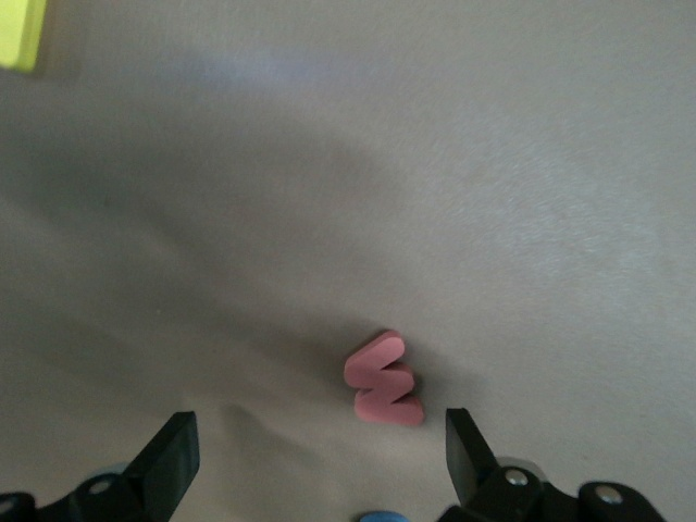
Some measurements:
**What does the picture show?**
A pink, letter-like zigzag piece lies on a plain pale surface near two black gripper fingers, with parts of a yellow object and a blue object at the edges.

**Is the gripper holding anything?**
No, the gripper's fingers are open and empty.

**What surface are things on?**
A plain, pale greyish surface

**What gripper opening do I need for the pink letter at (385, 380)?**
2.3 cm

